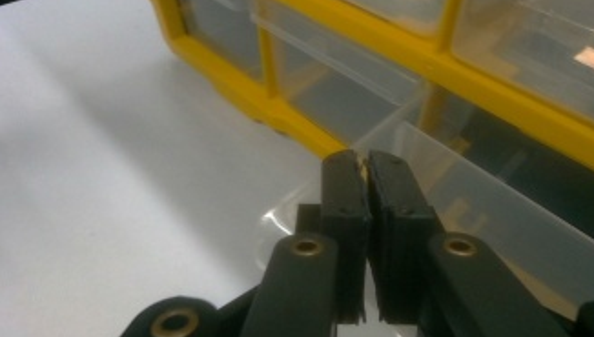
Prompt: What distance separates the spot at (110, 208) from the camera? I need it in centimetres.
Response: approximately 26.6 cm

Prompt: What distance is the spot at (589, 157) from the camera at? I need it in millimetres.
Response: approximately 128 mm

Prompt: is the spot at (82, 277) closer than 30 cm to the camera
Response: yep

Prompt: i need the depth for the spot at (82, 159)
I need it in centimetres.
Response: approximately 29.5 cm

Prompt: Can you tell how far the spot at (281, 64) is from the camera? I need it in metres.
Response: approximately 0.264 m

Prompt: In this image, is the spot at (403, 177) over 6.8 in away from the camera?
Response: nope

